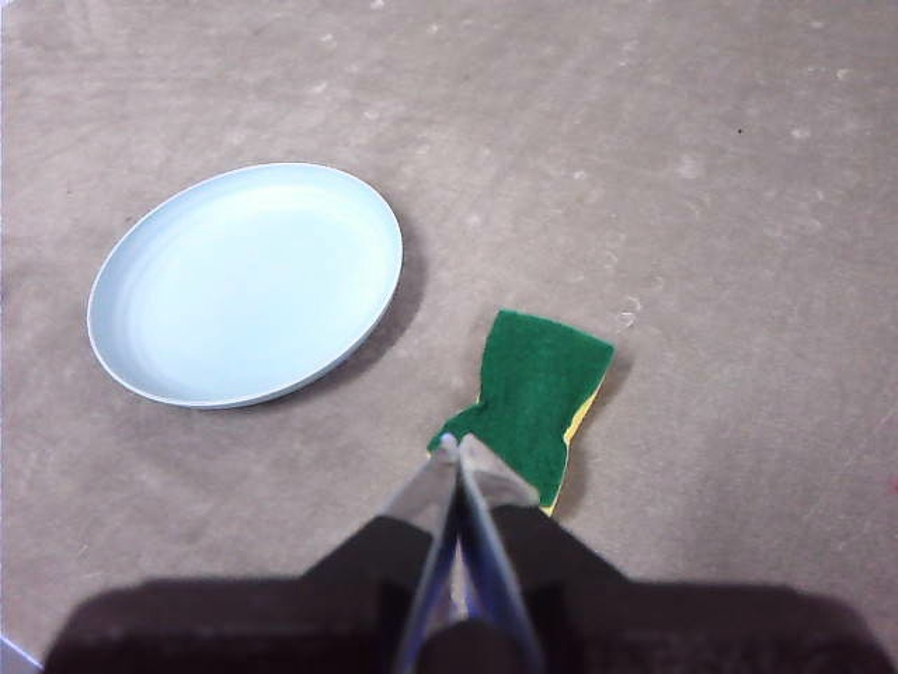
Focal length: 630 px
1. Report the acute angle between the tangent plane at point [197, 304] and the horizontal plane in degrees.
2
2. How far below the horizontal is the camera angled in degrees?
54
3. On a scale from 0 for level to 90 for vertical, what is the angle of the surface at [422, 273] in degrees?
0
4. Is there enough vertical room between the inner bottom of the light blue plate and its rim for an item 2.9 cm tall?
Nope
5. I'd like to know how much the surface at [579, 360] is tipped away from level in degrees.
25
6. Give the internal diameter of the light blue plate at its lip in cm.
18.9
